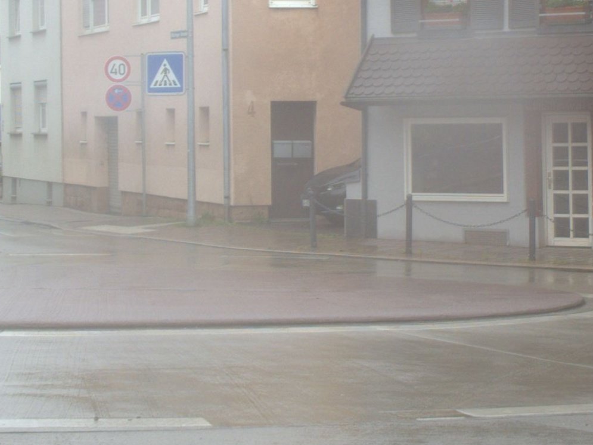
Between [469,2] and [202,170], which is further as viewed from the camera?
[202,170]

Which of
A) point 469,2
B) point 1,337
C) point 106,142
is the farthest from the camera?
point 106,142

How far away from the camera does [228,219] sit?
129 ft

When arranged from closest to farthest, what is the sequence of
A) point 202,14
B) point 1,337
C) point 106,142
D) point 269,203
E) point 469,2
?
point 1,337, point 469,2, point 269,203, point 202,14, point 106,142

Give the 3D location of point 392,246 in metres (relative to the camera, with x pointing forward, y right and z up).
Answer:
(31.32, 1.46, -0.36)

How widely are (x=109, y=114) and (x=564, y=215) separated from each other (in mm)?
21242

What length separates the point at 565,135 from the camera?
3016 cm

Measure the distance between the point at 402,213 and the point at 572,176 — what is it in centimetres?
525

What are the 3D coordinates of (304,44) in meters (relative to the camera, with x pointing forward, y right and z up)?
(38.54, 0.16, 3.33)

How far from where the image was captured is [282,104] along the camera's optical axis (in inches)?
1728

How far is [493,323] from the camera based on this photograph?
16.3m

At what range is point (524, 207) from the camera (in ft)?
99.7

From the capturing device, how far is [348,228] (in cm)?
3478

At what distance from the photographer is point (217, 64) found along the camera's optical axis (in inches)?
1587

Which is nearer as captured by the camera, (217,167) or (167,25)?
(217,167)

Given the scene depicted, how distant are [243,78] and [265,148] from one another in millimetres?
1374

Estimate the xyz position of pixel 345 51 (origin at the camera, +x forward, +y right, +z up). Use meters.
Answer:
(38.78, 0.93, 3.23)

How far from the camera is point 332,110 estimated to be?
3883 cm

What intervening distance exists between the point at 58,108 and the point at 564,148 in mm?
27559

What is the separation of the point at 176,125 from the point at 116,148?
5932 millimetres

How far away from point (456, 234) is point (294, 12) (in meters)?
8.76

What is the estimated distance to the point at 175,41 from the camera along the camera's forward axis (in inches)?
1715

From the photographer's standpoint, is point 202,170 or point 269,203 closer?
point 269,203
